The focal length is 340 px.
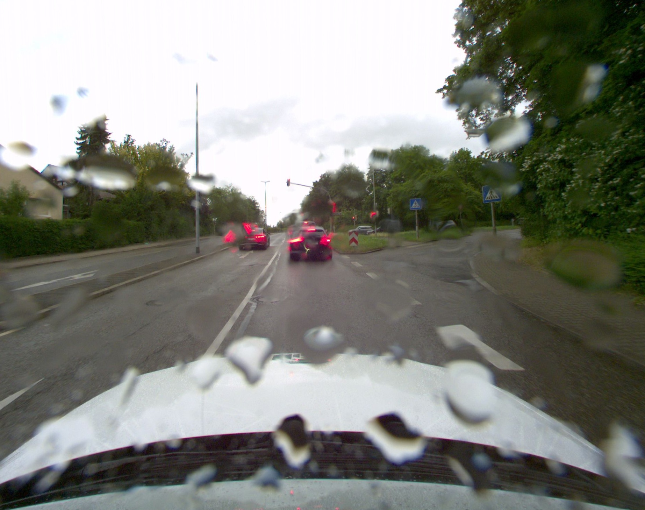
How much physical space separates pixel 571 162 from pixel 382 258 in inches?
307

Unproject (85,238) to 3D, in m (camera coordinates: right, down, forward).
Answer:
(-16.22, -1.13, 21.77)

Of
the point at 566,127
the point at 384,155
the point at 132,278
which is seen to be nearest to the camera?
the point at 132,278

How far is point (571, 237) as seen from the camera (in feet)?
32.6

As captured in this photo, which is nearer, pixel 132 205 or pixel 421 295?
pixel 421 295

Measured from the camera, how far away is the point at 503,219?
2880 inches

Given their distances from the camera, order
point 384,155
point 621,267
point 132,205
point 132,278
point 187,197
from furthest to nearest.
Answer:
point 384,155 → point 187,197 → point 132,205 → point 132,278 → point 621,267

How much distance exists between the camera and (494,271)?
420 inches

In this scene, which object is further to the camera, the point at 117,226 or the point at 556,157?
the point at 117,226

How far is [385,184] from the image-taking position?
205ft

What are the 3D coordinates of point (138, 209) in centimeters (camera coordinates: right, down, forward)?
(-1770, -430, 3077)

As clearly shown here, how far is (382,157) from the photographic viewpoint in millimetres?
61321

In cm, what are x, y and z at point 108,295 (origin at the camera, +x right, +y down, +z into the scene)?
(-504, 93, 766)

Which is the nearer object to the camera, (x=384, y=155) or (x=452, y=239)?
(x=452, y=239)

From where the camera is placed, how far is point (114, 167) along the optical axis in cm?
3276

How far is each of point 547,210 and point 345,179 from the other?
198 feet

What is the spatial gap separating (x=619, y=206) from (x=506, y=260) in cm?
604

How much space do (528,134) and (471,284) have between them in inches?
299

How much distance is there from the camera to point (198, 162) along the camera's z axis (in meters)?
17.9

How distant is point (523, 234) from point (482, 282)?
26.6 ft

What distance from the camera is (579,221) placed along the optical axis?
29.3 ft

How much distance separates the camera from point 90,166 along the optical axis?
3359 centimetres

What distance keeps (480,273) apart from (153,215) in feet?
104
